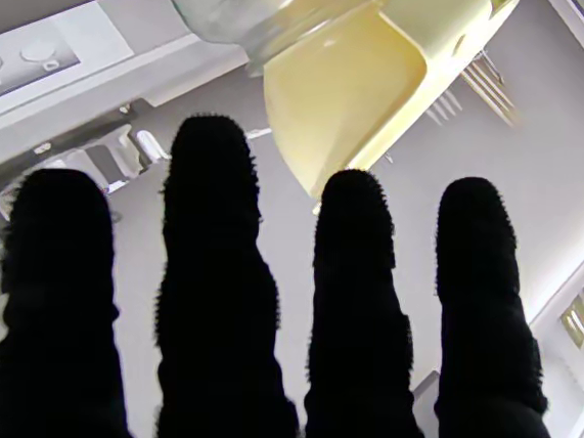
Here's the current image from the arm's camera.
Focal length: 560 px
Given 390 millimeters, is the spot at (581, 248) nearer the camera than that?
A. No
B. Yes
A
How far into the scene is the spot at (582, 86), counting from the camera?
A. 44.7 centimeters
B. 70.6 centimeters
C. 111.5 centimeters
B
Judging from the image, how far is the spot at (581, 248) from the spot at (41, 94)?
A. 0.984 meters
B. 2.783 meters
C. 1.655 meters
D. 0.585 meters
D
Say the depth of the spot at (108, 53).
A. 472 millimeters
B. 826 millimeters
A
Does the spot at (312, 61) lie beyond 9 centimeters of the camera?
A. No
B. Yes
B
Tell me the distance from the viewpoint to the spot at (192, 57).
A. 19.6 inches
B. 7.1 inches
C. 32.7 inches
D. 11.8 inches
A
